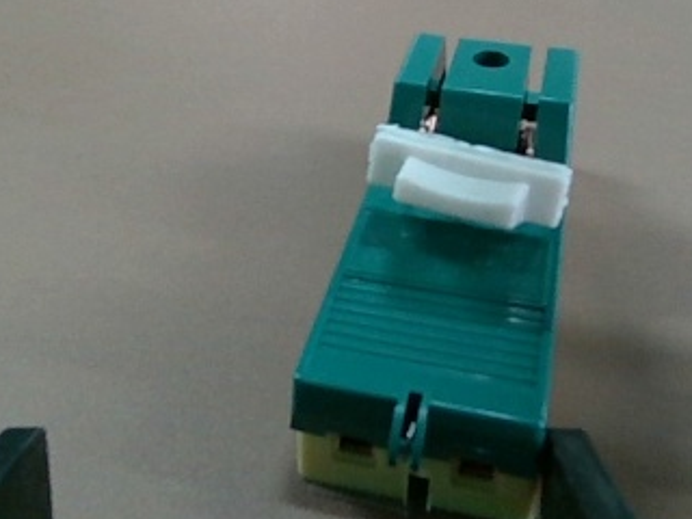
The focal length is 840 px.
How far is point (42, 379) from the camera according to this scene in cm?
18.2

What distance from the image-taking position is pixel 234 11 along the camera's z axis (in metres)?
0.323

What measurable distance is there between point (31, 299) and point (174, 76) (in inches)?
4.33

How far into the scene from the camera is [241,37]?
12.04 inches

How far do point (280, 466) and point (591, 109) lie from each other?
16.1cm

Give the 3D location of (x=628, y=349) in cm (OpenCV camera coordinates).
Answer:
(6.2, 1.9, 18.7)

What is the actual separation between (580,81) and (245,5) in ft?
0.447

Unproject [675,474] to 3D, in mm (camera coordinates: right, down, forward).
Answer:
(62, 40, 162)

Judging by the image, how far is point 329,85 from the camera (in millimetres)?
278

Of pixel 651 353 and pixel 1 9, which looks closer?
pixel 651 353

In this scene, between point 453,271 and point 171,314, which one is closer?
point 453,271

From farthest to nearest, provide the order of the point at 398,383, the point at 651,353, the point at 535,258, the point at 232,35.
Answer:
1. the point at 232,35
2. the point at 651,353
3. the point at 535,258
4. the point at 398,383

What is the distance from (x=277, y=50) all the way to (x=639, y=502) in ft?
0.658

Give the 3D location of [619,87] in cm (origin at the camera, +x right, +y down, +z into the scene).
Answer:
(9.2, -5.8, 27.6)

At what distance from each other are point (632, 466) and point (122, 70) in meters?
0.209

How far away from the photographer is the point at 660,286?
0.662 feet

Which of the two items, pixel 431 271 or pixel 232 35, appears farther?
pixel 232 35

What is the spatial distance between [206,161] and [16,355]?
0.082 meters

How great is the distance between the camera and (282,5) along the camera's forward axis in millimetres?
328

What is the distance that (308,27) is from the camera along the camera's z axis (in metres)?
0.312

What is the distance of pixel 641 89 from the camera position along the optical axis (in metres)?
0.274

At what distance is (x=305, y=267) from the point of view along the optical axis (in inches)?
8.21

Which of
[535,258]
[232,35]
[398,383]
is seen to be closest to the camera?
[398,383]
